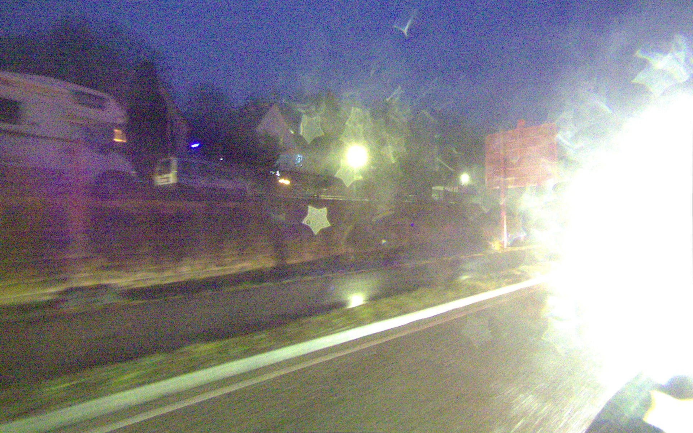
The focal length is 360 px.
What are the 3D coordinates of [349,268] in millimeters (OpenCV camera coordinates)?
(234, 1633, 10854)

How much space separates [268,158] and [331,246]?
1955 cm

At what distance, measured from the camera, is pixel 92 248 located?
24.9 ft

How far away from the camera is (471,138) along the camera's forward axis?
79.5m

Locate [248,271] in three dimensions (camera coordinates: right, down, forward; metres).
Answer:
(-2.88, 1.76, 11.03)

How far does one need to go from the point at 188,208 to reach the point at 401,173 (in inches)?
1767

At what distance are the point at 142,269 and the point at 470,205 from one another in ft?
105

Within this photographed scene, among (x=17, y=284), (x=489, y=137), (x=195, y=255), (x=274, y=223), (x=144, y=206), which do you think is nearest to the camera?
(x=17, y=284)

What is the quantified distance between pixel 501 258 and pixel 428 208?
1391 cm

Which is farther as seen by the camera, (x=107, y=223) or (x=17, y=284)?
(x=107, y=223)

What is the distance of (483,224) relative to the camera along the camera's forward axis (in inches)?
1534

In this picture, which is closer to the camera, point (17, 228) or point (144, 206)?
point (17, 228)

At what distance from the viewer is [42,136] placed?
714cm

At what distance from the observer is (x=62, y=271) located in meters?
7.09

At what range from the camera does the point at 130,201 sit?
838cm

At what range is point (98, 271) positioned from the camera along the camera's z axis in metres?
7.64

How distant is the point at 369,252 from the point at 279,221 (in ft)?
19.2

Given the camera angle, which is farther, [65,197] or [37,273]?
[65,197]

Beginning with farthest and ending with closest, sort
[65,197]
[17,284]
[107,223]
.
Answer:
[107,223], [65,197], [17,284]

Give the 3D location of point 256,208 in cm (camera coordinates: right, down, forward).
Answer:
(-281, -14, 1174)

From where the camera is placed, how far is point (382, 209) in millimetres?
19661

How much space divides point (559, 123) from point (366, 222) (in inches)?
365

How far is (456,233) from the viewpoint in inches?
1196
